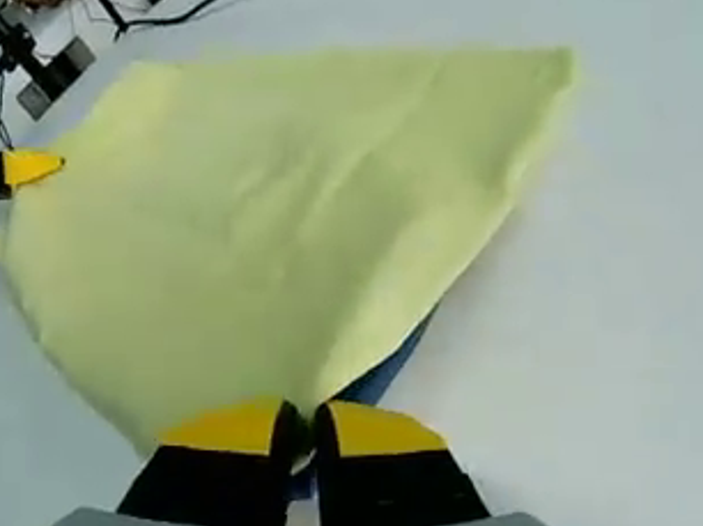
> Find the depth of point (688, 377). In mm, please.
108 mm.
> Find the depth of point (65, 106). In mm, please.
528 mm.
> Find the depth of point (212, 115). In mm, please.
280 mm.
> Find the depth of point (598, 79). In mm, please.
180 mm.
